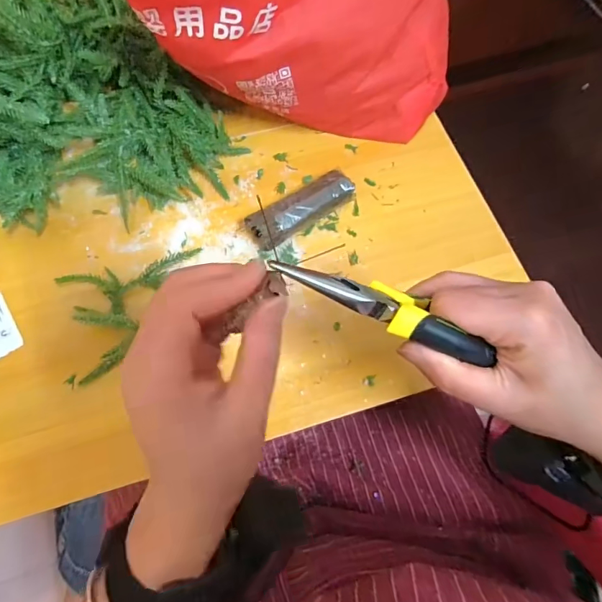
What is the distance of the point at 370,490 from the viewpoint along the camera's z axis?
432 mm

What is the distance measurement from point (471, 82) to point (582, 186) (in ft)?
0.85

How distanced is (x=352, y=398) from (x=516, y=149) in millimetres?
575

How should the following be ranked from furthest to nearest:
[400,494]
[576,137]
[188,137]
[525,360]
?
1. [576,137]
2. [400,494]
3. [188,137]
4. [525,360]

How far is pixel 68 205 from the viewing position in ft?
1.32

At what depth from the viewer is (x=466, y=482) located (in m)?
0.43

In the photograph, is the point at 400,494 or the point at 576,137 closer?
the point at 400,494

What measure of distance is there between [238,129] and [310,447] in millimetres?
348

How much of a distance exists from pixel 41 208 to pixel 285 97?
0.817 ft

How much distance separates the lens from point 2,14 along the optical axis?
328 millimetres

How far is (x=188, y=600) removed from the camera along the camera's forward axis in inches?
9.21

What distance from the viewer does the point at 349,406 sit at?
0.38 metres

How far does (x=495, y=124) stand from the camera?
74.5cm

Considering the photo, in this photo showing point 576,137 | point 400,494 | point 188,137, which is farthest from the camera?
point 576,137

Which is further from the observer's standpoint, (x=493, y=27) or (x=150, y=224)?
(x=493, y=27)

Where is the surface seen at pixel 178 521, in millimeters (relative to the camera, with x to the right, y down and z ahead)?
(-54, 93, 192)

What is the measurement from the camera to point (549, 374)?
0.22 m

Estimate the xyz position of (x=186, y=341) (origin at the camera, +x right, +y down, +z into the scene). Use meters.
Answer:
(-0.046, 0.015, 0.169)

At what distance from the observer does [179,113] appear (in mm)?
386

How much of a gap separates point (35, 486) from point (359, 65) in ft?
1.53

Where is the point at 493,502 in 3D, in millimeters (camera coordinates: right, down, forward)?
(164, 172, 423)

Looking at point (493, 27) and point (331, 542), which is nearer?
point (331, 542)

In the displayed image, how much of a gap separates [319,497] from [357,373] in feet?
0.45
